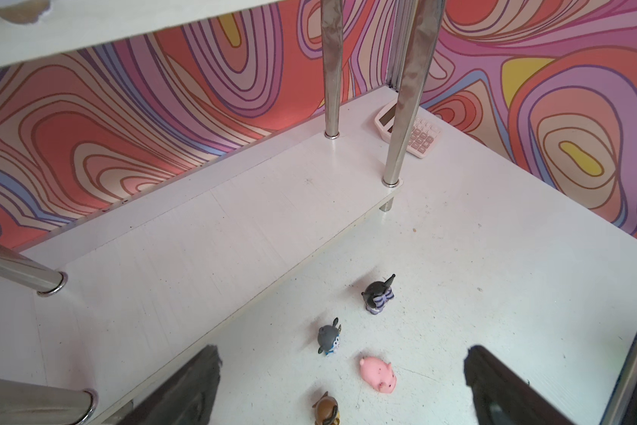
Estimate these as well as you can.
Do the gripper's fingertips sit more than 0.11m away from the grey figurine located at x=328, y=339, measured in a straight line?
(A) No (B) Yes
B

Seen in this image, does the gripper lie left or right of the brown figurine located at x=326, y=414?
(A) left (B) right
B

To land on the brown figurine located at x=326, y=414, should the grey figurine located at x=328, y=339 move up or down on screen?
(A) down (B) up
A

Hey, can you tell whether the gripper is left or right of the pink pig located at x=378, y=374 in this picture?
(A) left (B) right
A

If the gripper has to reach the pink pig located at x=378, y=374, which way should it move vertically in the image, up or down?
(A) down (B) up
A

